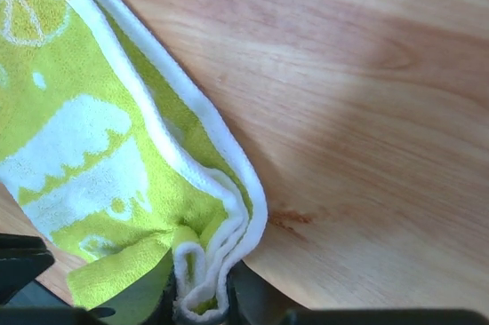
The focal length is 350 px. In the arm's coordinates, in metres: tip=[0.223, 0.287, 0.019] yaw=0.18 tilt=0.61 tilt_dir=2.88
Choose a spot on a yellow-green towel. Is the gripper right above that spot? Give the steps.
Yellow-green towel: at (52, 87)
Spot straight below the gripper: (210, 241)
Error right in the image ≈ -0.071 m
Error up in the image ≈ 0.061 m
Image right, in the arm's axes = (cos(yaw), sin(yaw)) = (cos(0.18), sin(0.18)) = (0.984, 0.179)
Image up, in the arm's axes = (-sin(yaw), cos(yaw)) = (-0.179, 0.984)
Move = error right · image right + error up · image up = -0.071 · (0.984, 0.179) + 0.061 · (-0.179, 0.984) = (-0.081, 0.047) m
New position = tip + move = (0.223, 0.287) + (-0.081, 0.047) = (0.142, 0.334) m
Length of the move = √((-0.081)² + 0.047²) = 0.094 m
Lined up (within 0.02 m)? 0.094 ≥ 0.02, so no
